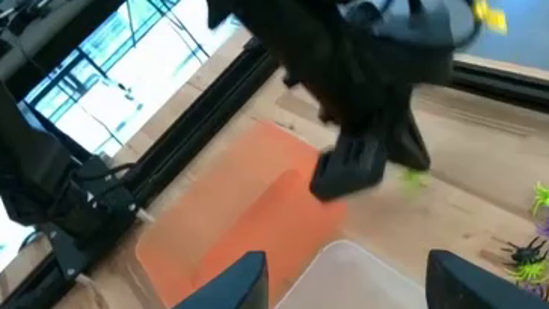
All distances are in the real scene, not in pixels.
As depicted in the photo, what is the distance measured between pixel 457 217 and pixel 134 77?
9.853 feet

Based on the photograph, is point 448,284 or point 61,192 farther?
point 61,192

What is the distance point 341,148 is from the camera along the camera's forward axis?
1.124ft

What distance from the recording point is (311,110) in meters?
0.587

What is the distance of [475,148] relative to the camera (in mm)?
420

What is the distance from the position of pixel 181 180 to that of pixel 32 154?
181 mm

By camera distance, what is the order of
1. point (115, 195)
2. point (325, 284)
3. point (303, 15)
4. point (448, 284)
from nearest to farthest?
point (448, 284), point (303, 15), point (325, 284), point (115, 195)

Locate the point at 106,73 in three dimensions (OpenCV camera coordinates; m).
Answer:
(-1.079, -0.521, 3.278)

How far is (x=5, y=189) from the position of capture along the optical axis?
53.6cm

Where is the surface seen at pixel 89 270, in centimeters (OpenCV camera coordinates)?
(-23.3, 14.8, 62.7)

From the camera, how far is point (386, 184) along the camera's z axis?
0.450 meters

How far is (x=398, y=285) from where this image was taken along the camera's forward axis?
0.351 m

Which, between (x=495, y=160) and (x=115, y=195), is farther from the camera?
(x=115, y=195)

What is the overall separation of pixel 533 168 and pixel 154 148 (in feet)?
1.619

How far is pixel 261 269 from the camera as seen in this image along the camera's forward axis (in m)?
0.093

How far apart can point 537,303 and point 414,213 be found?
0.351 metres

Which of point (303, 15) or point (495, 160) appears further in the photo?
point (495, 160)

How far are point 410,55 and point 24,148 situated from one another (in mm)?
401

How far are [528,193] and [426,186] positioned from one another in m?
0.087

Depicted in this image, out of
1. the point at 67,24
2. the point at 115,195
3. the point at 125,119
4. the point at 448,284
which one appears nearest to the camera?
the point at 448,284

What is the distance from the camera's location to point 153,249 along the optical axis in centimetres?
49.1

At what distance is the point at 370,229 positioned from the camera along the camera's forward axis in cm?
42.8

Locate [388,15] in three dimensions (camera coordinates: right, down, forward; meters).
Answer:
(0.079, -0.095, 0.339)
